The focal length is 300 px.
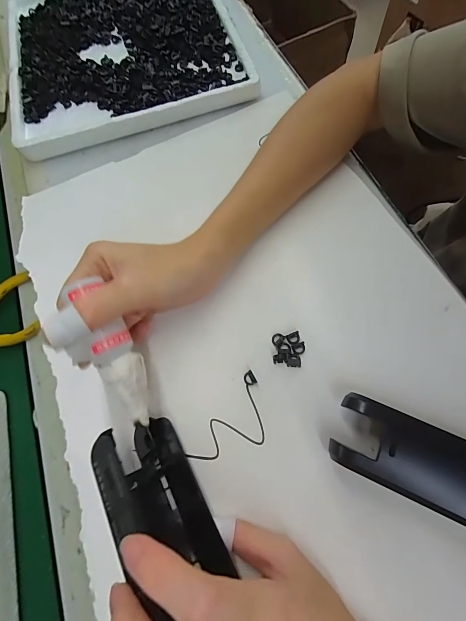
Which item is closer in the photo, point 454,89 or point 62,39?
point 454,89

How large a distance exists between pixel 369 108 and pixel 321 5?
1.981ft

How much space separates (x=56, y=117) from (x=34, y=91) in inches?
1.69

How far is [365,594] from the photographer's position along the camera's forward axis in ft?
0.620

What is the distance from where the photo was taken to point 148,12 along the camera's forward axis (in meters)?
0.330

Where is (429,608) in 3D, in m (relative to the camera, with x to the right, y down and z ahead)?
(0.115, 0.169, 0.184)

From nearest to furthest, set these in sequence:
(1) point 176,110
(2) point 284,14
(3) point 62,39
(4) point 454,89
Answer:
(4) point 454,89 → (1) point 176,110 → (3) point 62,39 → (2) point 284,14

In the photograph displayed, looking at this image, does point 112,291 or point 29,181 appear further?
point 29,181

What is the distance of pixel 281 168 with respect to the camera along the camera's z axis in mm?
220

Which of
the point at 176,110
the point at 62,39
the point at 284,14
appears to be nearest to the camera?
the point at 176,110

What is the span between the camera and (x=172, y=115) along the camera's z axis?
295 millimetres

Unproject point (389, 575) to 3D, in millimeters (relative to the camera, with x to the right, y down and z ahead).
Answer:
(95, 155, 190)

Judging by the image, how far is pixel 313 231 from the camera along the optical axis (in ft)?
0.828

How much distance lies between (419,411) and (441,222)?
0.836 feet

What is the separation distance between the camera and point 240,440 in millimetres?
220

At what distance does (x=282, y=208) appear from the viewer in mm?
240

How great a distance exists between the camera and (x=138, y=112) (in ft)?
0.941

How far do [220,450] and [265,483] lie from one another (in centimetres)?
3.6

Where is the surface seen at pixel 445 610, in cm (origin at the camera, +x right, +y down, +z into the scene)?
(12.4, 17.0, 18.3)

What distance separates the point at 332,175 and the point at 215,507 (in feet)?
0.896

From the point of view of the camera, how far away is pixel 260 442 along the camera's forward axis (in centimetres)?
21.8

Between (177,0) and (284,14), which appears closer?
(177,0)

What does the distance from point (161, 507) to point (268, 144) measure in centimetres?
26.5
